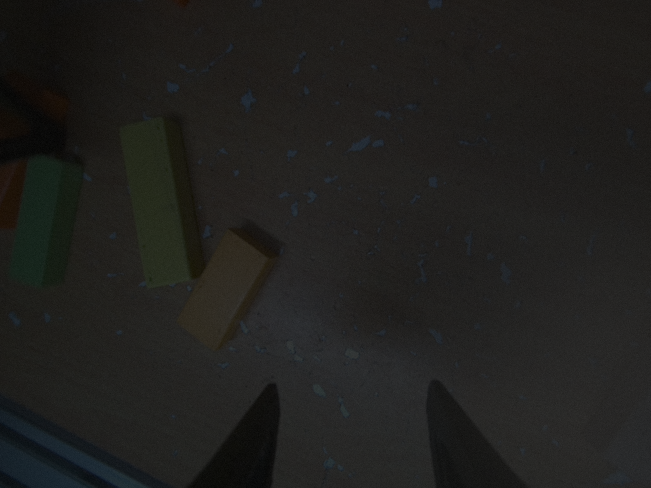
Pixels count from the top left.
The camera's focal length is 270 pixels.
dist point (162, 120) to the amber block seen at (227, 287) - 4 in
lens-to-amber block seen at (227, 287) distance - 6 in
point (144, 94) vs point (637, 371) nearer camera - point (637, 371)
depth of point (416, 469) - 6 in
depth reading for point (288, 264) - 7 in
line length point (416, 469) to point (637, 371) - 5 in
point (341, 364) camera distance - 6 in
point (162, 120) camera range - 6 in
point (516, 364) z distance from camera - 6 in
